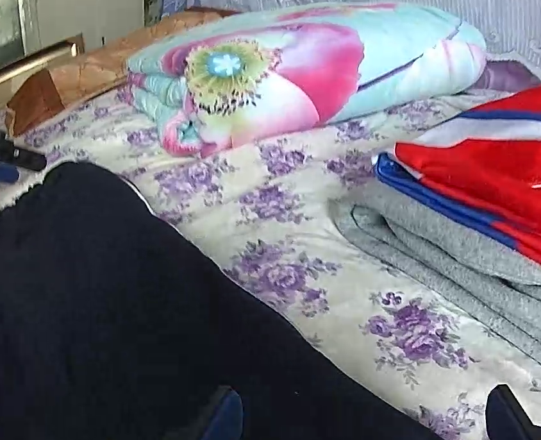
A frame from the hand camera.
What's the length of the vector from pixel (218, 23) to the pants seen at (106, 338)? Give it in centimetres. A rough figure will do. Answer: 58 centimeters
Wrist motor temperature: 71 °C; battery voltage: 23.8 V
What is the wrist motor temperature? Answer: The wrist motor temperature is 71 °C.
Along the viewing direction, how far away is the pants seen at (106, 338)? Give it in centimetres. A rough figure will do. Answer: 19 centimeters
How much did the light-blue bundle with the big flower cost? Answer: Can't tell from the photo.
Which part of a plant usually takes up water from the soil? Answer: The roots
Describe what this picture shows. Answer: Dark fabric lies in the foreground on a surface covered in purple floral cloth, with folded red, white, blue and grey fabric to the right and a bulky light-blue bundle with a pink flower print behind.
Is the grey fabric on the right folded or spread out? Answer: The grey fabric is folded.
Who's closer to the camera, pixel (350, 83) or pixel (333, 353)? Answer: Pixel (333, 353)
